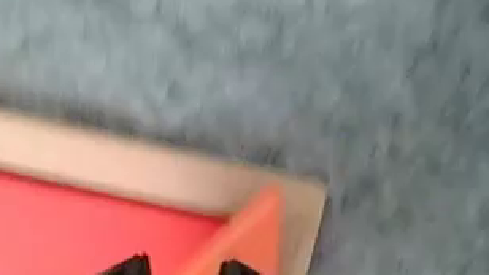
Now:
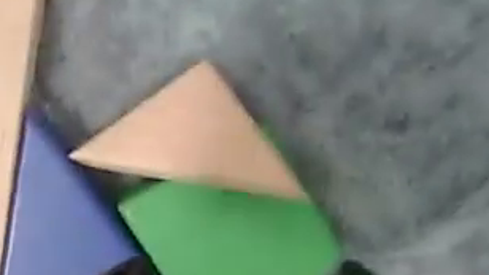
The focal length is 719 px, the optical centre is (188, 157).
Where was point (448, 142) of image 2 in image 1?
out of view
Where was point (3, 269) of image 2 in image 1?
out of view
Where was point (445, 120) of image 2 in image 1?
out of view
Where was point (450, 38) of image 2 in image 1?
out of view
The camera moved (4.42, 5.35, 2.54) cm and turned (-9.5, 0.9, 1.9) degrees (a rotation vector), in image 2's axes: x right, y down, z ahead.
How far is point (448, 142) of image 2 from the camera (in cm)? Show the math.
Same point in image 1: out of view, so can't triangulate
Depth by eye ≈ 15.0 cm
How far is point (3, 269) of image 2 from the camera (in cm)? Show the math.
Same point in image 1: out of view, so can't triangulate
Depth by eye ≈ 15.1 cm
